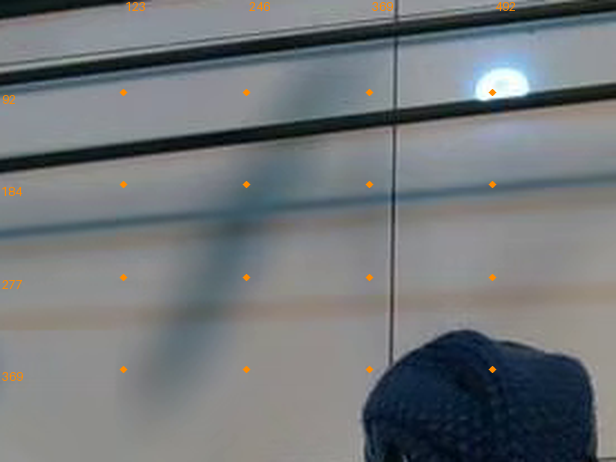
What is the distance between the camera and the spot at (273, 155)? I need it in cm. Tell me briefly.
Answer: Close to 100.9cm.
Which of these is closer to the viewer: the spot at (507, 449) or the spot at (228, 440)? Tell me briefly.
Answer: Closer: the spot at (507, 449)
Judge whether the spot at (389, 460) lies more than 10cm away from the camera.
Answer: no
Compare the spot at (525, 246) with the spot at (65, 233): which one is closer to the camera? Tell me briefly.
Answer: Pretty sure it's the spot at (525, 246).
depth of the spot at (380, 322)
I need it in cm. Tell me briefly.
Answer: Roughly 85.9cm.
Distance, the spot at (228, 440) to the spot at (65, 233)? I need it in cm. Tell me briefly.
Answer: Just about 32.7cm.
